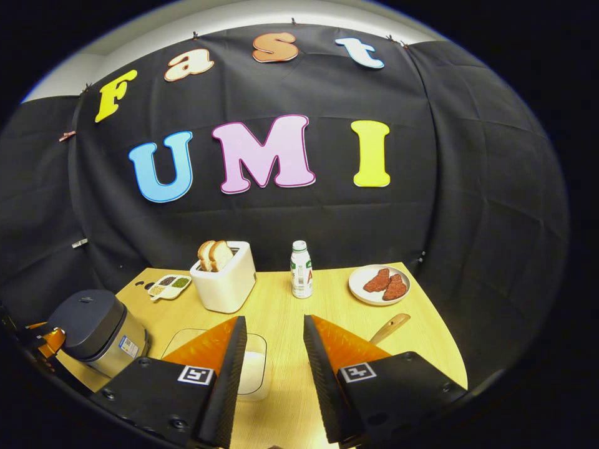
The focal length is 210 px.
quick q: the surface at (239, 109) under 1000 mm from the cam?
Answer: yes
quick q: the surface at (223, 108) under 1000 mm from the cam?
Answer: yes
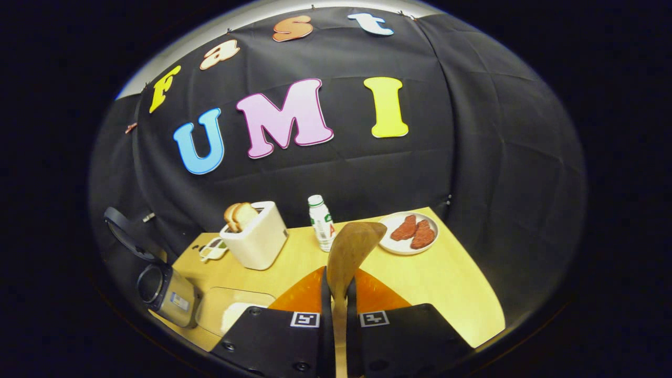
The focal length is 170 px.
quick q: the surface at (260, 229) under 800 mm from the cam?
Answer: yes
quick q: the surface at (315, 281) under 60 mm from the cam?
Answer: no
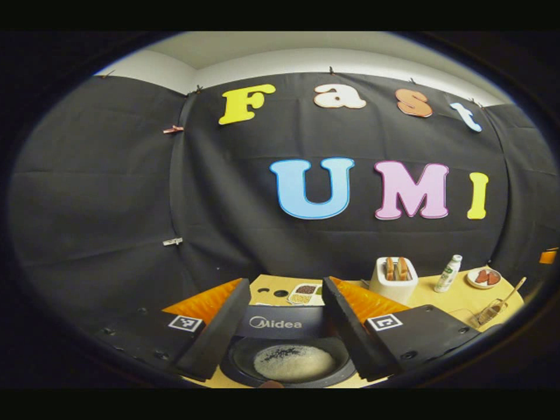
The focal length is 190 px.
quick q: the surface at (140, 238) under 490 mm from the cam?
Answer: no
quick q: the surface at (198, 125) under 400 mm from the cam?
Answer: no
